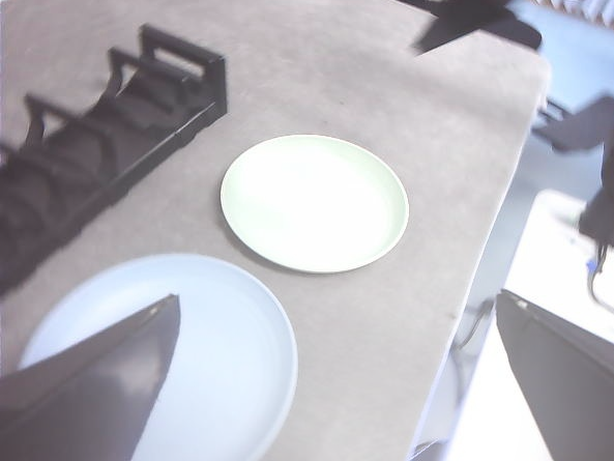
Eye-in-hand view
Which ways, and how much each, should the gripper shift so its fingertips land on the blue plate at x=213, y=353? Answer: About 104 mm to the left, 174 mm down and 209 mm forward.
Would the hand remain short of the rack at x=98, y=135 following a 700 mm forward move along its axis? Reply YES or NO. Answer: NO
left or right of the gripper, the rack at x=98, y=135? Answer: Left, I think.
